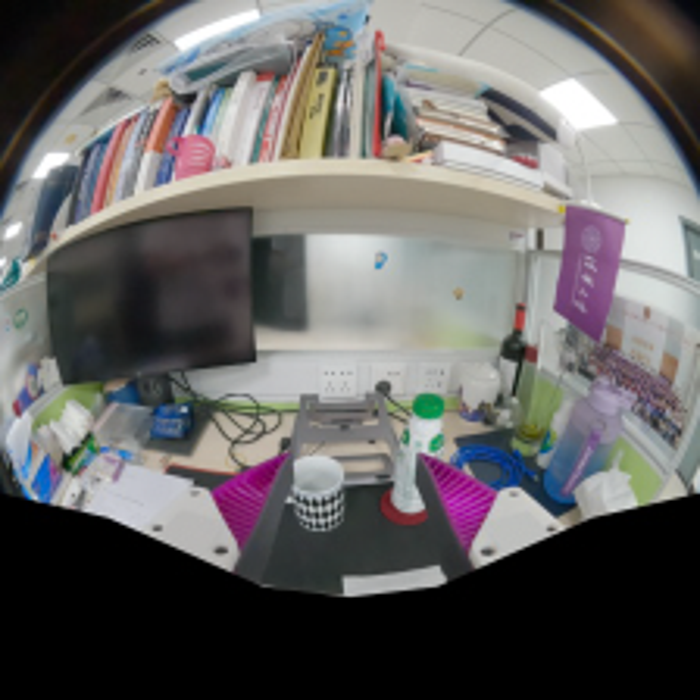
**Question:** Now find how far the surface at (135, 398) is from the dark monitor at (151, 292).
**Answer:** 0.306 m

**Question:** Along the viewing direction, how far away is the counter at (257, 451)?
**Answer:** 0.515 m

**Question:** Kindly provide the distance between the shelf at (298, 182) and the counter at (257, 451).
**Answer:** 0.498 m

